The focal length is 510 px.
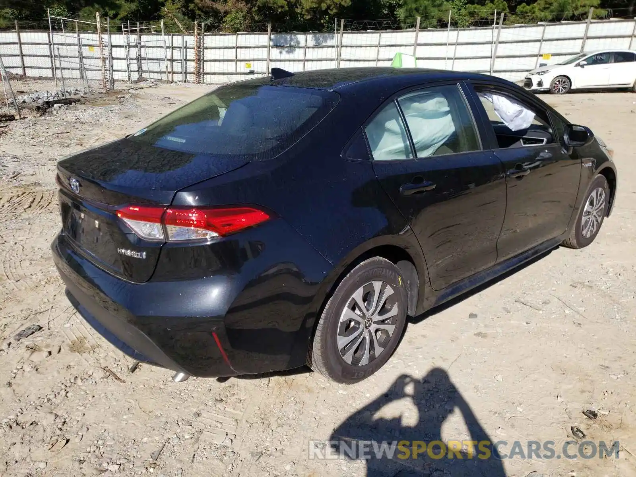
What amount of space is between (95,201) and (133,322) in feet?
2.02

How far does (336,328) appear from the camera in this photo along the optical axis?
264 centimetres

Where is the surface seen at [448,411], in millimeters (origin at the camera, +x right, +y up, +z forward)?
(691, -916, 2713)

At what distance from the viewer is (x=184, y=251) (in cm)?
219

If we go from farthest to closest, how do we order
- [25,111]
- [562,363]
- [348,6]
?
[348,6] > [25,111] > [562,363]

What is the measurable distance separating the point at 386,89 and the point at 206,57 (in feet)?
80.3

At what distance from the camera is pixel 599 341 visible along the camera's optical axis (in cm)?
335

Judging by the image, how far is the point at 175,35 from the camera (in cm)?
2506

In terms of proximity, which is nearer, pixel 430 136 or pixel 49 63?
pixel 430 136

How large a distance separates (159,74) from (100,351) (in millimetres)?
24609

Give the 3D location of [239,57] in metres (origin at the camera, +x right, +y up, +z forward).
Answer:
(-3.82, 8.82, 25.03)

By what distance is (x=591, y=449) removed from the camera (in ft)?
8.11

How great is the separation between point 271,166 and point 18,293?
8.34 ft

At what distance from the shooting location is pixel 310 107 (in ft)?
9.05

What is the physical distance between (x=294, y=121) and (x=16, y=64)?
28.6 meters

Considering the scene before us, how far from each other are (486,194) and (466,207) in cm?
22

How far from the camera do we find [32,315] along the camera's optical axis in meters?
3.50

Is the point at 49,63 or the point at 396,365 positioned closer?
the point at 396,365

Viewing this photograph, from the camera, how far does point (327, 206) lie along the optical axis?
2480mm

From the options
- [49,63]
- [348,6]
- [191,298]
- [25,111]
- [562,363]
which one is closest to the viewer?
[191,298]

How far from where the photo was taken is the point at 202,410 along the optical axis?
8.84 ft

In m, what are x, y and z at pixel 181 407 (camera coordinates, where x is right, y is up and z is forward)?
(-0.72, -0.89, 2.71)
